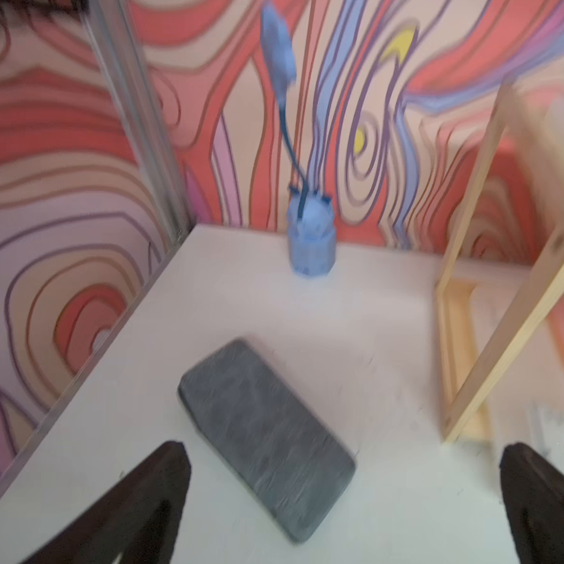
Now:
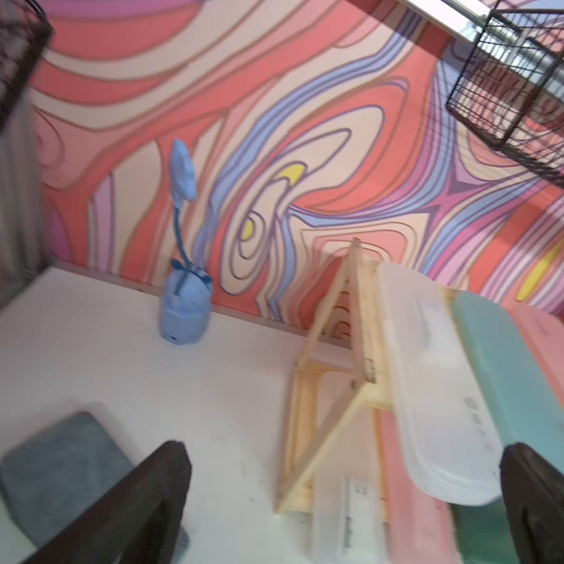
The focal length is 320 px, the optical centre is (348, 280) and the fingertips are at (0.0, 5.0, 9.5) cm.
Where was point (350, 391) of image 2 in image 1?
[553, 256]
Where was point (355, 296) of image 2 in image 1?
[529, 138]
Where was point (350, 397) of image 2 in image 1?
[557, 263]
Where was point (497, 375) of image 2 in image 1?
out of view
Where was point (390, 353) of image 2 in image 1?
out of view
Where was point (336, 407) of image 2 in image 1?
[524, 295]
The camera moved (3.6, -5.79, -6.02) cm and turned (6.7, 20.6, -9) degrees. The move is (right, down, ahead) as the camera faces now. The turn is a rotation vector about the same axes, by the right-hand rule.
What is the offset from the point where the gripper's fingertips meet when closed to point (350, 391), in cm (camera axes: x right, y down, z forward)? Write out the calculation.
Same point in image 1: (553, 256)
Lens distortion: small, but non-square pixels can throw off triangulation
Estimated depth ≈ 23.9 cm
Right of the camera ≈ 0.2 cm
Down from the camera ≈ 7.8 cm
Offset = (right, down, depth) − fingertips = (0.2, 7.8, 23.9) − (0.0, 5.0, 9.5) = (0.2, 2.8, 14.4) cm
Is that point where the fingertips would close? no
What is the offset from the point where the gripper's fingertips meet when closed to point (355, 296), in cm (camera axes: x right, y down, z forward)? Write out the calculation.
Same point in image 1: (529, 138)
Lens distortion: small, but non-square pixels can throw off triangulation
Estimated depth ≈ 29.3 cm
Right of the camera ≈ 0.7 cm
Down from the camera ≈ 1.3 cm
Offset = (right, down, depth) − fingertips = (0.7, 1.3, 29.3) − (0.0, 5.0, 9.5) = (0.7, -3.7, 19.8) cm
Is that point where the fingertips would close? no
